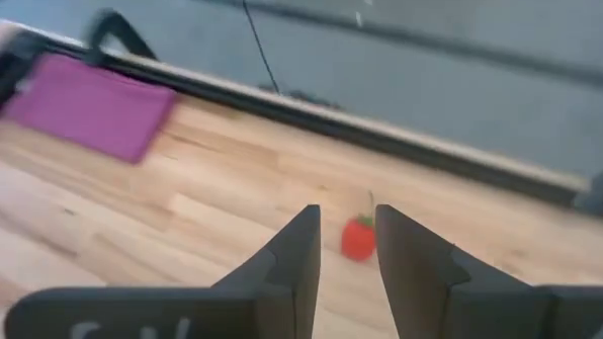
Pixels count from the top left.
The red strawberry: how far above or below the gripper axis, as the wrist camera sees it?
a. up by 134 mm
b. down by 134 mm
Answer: b. down by 134 mm
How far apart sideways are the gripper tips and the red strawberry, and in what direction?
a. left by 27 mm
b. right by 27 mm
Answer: b. right by 27 mm
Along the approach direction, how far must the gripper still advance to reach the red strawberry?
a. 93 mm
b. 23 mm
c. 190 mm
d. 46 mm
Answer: c. 190 mm
